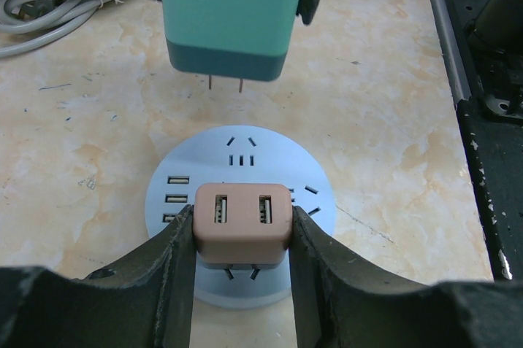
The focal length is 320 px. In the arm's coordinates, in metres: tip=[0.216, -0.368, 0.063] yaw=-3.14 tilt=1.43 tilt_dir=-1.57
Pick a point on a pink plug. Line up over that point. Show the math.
Pink plug: at (243, 220)
Where the gripper would land: (243, 213)
Offset right in the picture ~ 0.000 m
Offset up in the picture ~ -0.013 m
Picture right, in the arm's axes = (cos(yaw), sin(yaw)) = (cos(-3.14), sin(-3.14)) = (-1.000, -0.002)
Picture up, in the arm's axes = (-sin(yaw), cos(yaw)) = (0.002, -1.000)
Move = offset right * picture right + offset up * picture up = 0.000 * (-1.000, -0.002) + (-0.013) * (0.002, -1.000) = (0.000, 0.013) m
New position = tip + move = (0.216, -0.368) + (0.000, 0.013) = (0.216, -0.355) m
Length of the move = sqrt(0.000**2 + 0.013**2) = 0.013 m
Lined up already (within 0.02 m)? 0.013 < 0.02, so yes
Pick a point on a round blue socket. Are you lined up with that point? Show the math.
Round blue socket: at (243, 154)
Where the gripper would land: (243, 213)
Offset right in the picture ~ -0.001 m
Offset up in the picture ~ 0.050 m
Picture right, in the arm's axes = (cos(yaw), sin(yaw)) = (cos(-3.14), sin(-3.14)) = (-1.000, -0.002)
Picture up, in the arm's axes = (-sin(yaw), cos(yaw)) = (0.002, -1.000)
Move = offset right * picture right + offset up * picture up = -0.001 * (-1.000, -0.002) + 0.050 * (0.002, -1.000) = (0.001, -0.050) m
New position = tip + move = (0.216, -0.368) + (0.001, -0.050) = (0.217, -0.418) m
Length of the move = sqrt(0.001**2 + (-0.050)**2) = 0.050 m
Lined up (within 0.02 m)? 0.050 >= 0.02, so no
